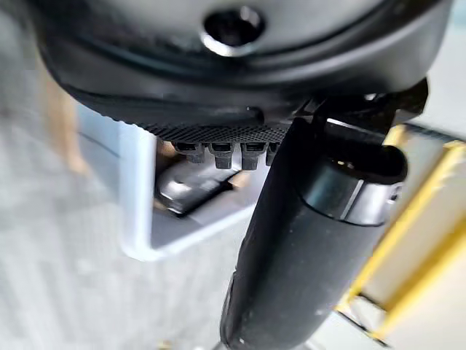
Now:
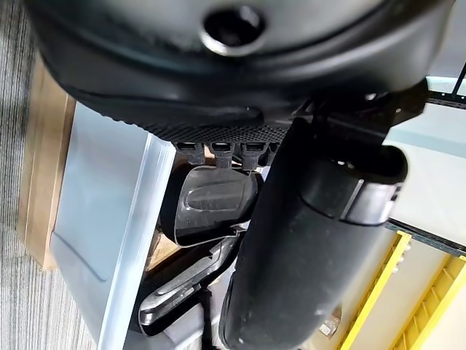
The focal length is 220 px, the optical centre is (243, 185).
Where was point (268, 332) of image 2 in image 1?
on the gripper
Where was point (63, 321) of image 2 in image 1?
[109, 227]
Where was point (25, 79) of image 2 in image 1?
out of view
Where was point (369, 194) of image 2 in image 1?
on the gripper
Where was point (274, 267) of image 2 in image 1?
on the gripper
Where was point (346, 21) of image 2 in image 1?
on the gripper
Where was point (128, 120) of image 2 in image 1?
on the gripper
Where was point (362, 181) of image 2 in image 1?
on the gripper
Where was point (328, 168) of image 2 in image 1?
on the gripper
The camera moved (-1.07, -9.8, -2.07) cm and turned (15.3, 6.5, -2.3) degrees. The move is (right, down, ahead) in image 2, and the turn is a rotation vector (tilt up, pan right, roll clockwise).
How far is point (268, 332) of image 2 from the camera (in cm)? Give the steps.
Same point in image 1: it moves with the camera, so can't triangulate
Depth ≈ 8.0 cm
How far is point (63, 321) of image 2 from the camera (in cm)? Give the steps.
Same point in image 1: (109, 227)
Lens distortion: small
Corrected for the turn = (109, 227) rotated by (-15.3, -6.5, 2.3) degrees = (53, 292)
Parallax in y = 292 - 321 = -29 px
Pixels from centre = 292 - 185 = 107 px
Depth = (focal length × move down - pixels from centre × move ahead) / parallax = (220 × (-9.8) - 107 × (-2.07)) / (-29) = (-2156 - (-221.49)) / (-29) = -1934.51 / (-29) = 66.7 cm
